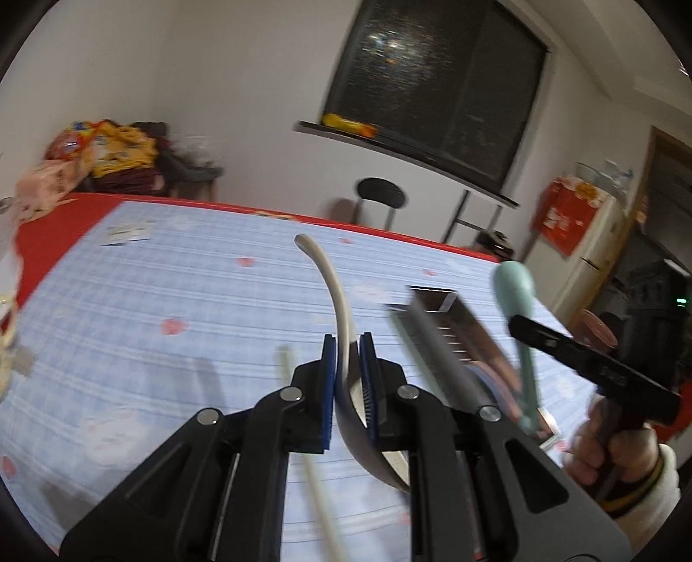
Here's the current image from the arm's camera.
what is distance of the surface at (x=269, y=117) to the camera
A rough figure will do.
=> 102 cm
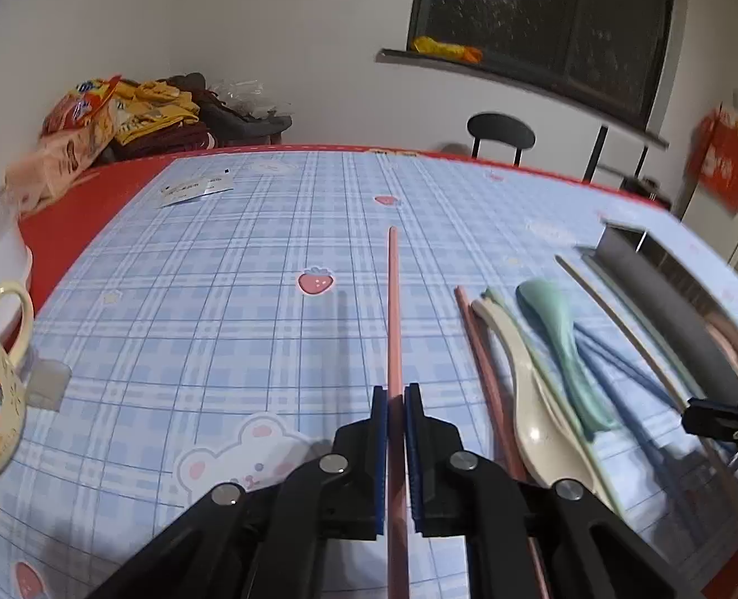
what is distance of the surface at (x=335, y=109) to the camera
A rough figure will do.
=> 109 cm
